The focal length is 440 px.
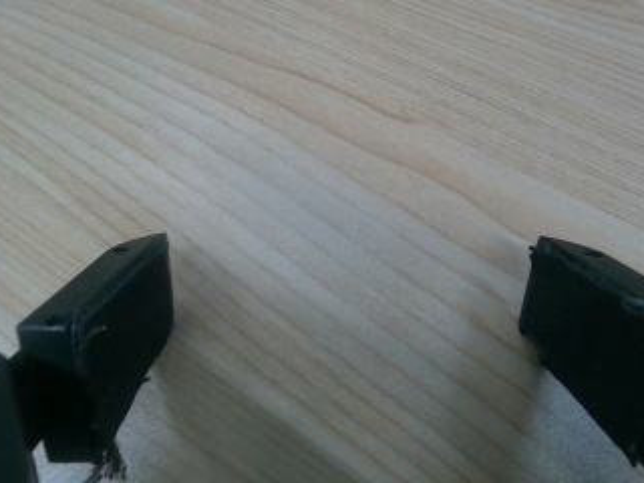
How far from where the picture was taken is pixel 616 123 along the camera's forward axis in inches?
5.48

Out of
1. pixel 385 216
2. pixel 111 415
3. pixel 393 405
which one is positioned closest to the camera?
pixel 111 415

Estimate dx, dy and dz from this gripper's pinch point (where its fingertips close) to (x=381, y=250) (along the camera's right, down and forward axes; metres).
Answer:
(0.012, -0.004, 0.004)

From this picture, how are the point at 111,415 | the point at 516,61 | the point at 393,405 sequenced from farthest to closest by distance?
the point at 516,61, the point at 393,405, the point at 111,415

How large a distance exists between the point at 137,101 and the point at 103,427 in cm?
10.6

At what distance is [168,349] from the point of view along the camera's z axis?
0.102m

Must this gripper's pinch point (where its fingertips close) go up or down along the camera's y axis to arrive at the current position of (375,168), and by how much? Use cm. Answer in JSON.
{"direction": "up", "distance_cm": 2.8}

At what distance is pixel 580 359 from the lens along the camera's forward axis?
76 mm

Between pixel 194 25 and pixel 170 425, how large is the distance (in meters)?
0.132

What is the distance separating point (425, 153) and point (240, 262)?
63 millimetres

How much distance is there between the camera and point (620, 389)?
6.7 centimetres

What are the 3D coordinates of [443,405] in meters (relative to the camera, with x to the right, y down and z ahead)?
(0.027, 0.037, 0.100)

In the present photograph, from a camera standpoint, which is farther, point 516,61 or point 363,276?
point 516,61

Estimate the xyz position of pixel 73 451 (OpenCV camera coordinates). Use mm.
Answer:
(-37, 31, 62)

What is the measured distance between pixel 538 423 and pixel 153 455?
8.5 centimetres

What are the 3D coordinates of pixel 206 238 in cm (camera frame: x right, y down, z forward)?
(-3.1, -0.1, 11.6)

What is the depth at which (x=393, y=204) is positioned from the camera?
0.123 meters

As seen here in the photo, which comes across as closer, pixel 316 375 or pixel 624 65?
pixel 316 375

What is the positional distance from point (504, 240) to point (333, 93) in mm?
69

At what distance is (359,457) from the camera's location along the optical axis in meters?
0.094

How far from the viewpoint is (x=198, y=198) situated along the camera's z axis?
0.121 m

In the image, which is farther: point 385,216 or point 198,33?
point 198,33

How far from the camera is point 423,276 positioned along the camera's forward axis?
114mm

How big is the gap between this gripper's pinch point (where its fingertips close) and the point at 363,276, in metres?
0.007

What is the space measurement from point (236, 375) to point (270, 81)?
0.093 metres

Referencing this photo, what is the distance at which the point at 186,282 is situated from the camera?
0.360 ft

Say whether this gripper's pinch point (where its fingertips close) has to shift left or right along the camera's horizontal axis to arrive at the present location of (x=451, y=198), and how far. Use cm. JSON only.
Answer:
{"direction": "right", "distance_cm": 3.2}
